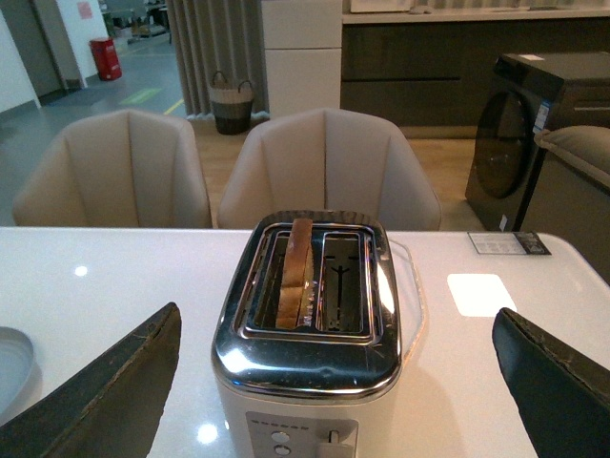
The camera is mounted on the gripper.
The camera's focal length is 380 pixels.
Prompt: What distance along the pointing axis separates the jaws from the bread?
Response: 197 millimetres.

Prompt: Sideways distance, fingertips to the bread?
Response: 15 millimetres to the left.

